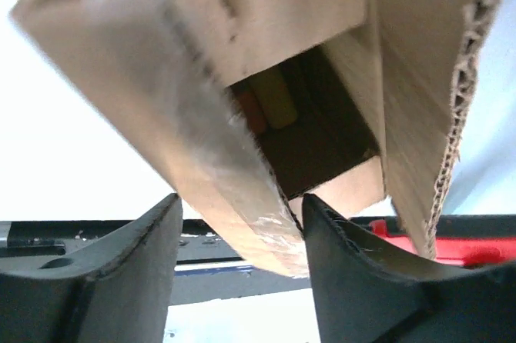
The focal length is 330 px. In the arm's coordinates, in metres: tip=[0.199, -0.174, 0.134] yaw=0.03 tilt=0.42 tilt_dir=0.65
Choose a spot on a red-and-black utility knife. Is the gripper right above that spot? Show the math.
Red-and-black utility knife: pixel (480, 239)
Where the gripper would land: (184, 86)
Error right in the picture ≈ 0.138 m
Error up in the picture ≈ -0.051 m
Picture right, in the arm's axes = (cos(yaw), sin(yaw)) = (cos(0.03), sin(0.03)) = (1.000, 0.030)
Picture up, in the arm's axes = (-sin(yaw), cos(yaw)) = (-0.030, 1.000)
Move = error right * picture right + error up * picture up = 0.138 * (1.000, 0.030) + (-0.051) * (-0.030, 1.000) = (0.140, -0.047) m
Goal = tip + move = (0.199, -0.174) + (0.140, -0.047) = (0.339, -0.221) m
Length of the move = sqrt(0.140^2 + (-0.047)^2) = 0.148 m
Lined up (within 0.02 m)? 0.148 >= 0.02, so no
